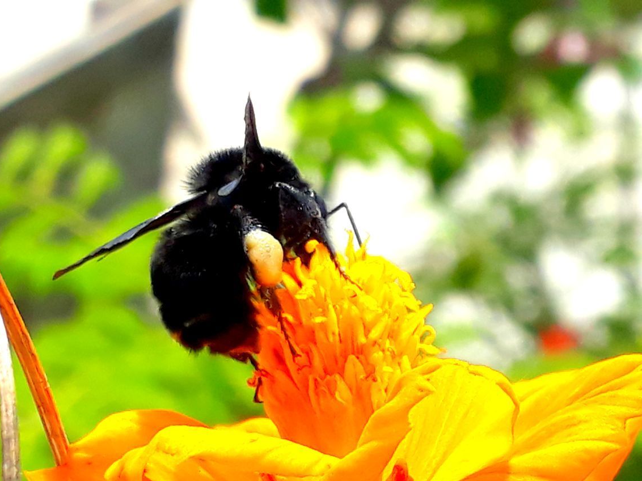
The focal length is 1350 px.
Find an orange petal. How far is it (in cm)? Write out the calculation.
Position in the image: (225, 470)
Opposite edges: (114, 463), (330, 468)
Apparent span = √((330 − 114)² + (468 − 463)²) = 216 px
Physical span ≈ 1.5 cm
Distance from the camera = focal length × physical span ÷ apparent span = 1350 × 1.5 ÷ 216 = 9.4 cm
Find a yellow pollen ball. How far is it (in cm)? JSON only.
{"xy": [265, 256], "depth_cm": 11.6}
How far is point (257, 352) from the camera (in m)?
0.12
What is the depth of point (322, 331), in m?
0.12
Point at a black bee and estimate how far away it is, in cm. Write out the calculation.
Position in the image: (225, 241)
Opposite edges: (167, 326), (286, 158)
Apparent span = √((286 − 167)² + (326 − 158)²) = 206 px
Physical span ≈ 1.8 cm
Distance from the camera = focal length × physical span ÷ apparent span = 1350 × 1.8 ÷ 206 = 11.8 cm
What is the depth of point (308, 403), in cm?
11.5
